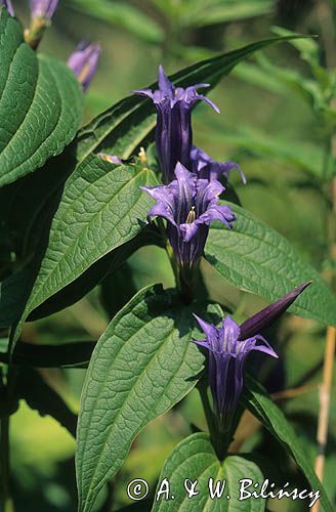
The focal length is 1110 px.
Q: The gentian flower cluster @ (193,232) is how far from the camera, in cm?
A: 35.7
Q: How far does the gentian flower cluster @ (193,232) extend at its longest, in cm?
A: 12.0
